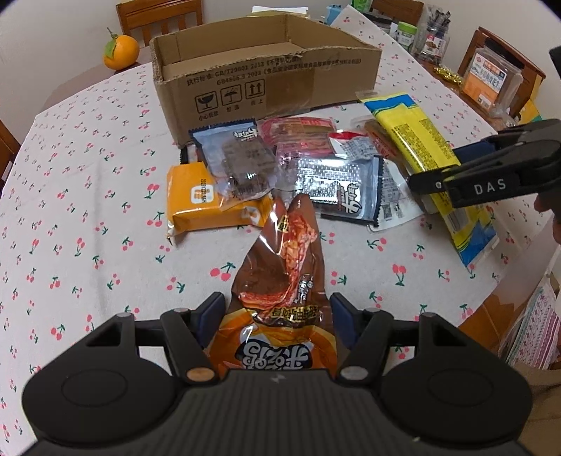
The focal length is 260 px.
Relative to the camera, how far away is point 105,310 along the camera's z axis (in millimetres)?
155

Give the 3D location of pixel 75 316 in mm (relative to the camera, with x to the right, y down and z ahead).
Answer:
(-155, 62, 149)

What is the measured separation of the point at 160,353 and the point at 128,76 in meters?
0.47

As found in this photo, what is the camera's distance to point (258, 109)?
9.61 inches

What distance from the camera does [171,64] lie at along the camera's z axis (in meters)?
0.34

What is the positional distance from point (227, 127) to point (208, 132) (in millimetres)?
15

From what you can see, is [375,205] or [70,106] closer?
[375,205]

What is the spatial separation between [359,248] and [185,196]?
13.1 centimetres

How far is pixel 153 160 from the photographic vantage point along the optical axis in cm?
23.4

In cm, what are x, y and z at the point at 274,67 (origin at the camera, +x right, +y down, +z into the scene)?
(-0.3, -15.7, 20.8)

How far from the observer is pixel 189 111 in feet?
0.69

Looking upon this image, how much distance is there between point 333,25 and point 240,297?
632 millimetres

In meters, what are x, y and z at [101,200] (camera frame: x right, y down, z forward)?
(-0.168, -0.033, 0.207)

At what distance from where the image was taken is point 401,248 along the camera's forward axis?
18.6 cm

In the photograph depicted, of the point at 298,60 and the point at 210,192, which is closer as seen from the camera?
the point at 210,192

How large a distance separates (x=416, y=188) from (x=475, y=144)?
10.4 cm

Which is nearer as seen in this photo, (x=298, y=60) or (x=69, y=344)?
(x=69, y=344)

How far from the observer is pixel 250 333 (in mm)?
132

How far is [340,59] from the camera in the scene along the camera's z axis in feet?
0.74

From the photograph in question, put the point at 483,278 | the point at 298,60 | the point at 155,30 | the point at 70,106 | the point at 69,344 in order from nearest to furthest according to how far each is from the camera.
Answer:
the point at 69,344 → the point at 483,278 → the point at 298,60 → the point at 70,106 → the point at 155,30

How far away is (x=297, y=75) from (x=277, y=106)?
3.9 cm

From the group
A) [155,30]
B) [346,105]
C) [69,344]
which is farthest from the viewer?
[155,30]

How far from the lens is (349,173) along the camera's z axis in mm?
193
